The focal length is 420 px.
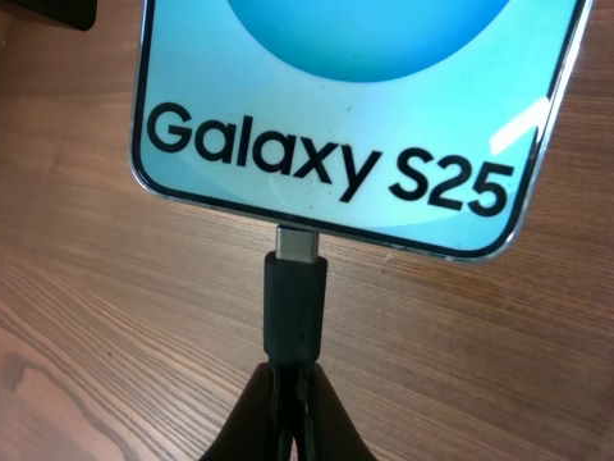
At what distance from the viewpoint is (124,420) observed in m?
0.406

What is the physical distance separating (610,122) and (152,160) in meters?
0.318

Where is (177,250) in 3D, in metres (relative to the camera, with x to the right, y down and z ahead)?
(-0.133, 0.020, 0.421)

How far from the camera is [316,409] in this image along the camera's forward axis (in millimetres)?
69

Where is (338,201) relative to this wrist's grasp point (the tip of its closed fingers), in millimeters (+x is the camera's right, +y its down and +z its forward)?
(9, -40, -23)

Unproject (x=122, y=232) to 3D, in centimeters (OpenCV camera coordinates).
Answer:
(-20.9, 0.2, 46.0)

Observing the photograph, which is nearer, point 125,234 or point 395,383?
point 395,383

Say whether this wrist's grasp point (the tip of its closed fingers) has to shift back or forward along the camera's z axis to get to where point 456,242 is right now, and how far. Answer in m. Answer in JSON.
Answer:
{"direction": "back", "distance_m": 0.024}

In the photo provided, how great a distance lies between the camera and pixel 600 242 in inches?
10.72

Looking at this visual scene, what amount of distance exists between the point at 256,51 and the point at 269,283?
4.5 cm

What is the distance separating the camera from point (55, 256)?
50.2 centimetres

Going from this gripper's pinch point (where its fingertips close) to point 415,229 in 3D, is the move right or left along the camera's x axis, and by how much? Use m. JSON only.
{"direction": "right", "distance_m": 0.022}

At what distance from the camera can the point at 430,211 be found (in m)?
0.070

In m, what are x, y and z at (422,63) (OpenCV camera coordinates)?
(0.019, -0.027, 0.067)

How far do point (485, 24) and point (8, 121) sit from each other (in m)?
0.751

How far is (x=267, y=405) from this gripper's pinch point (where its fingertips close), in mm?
24

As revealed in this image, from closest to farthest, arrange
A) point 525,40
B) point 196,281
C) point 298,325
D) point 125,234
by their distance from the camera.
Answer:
point 525,40 → point 298,325 → point 196,281 → point 125,234

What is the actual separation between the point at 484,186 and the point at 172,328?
386 mm

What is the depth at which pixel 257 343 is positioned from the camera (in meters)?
0.360

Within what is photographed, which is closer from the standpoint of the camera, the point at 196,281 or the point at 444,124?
the point at 444,124

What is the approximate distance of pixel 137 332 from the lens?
0.422 metres

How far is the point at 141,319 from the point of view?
16.64 inches

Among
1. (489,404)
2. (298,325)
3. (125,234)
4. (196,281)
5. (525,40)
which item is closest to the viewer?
(525,40)

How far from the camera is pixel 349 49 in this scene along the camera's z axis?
0.068m

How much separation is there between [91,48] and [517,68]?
0.642m

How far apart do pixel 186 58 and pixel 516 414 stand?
11.62 inches
